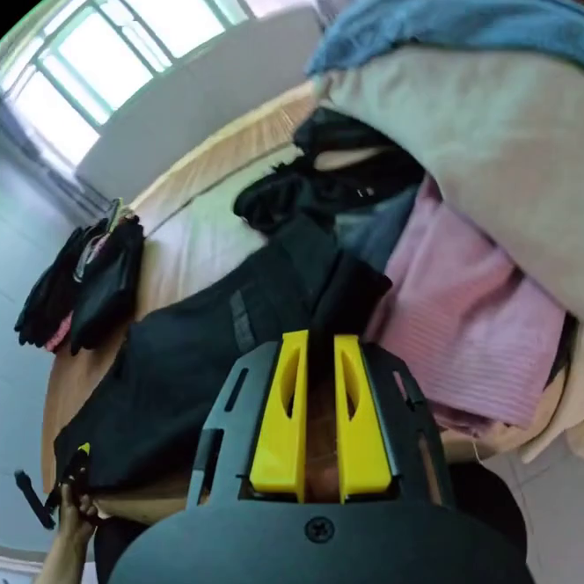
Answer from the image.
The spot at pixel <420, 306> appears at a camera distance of 166 mm.
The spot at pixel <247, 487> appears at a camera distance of 53 mm.
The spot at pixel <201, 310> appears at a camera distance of 323 mm.
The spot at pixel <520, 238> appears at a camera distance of 119 mm.
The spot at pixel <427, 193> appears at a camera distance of 213 mm.
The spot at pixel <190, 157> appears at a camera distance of 1182 mm.
